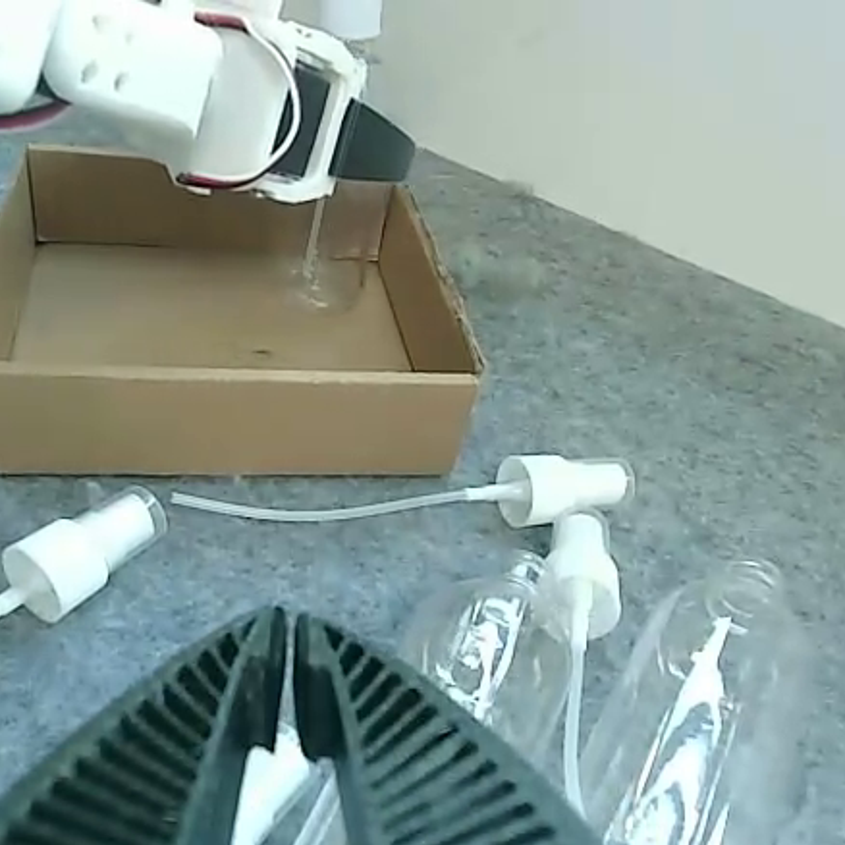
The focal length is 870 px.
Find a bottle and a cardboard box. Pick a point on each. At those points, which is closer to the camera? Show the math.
Bottle: at (689, 751), depth ≈ 22.7 cm
Cardboard box: at (132, 338), depth ≈ 32.4 cm
Comparison: 22.7 < 32.4
Closer: bottle
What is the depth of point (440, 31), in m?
0.461
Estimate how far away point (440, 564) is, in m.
0.264
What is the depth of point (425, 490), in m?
0.287
